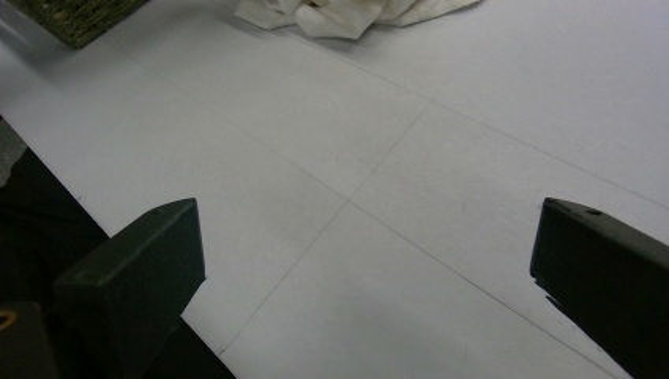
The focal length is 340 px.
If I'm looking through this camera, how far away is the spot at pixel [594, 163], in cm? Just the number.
19.7
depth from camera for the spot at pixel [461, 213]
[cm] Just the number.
19.4
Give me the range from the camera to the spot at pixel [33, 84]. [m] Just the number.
0.304
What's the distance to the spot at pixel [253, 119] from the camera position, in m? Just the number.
0.250
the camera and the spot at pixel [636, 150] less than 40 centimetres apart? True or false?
True
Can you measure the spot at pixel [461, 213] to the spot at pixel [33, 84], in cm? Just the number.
37.3
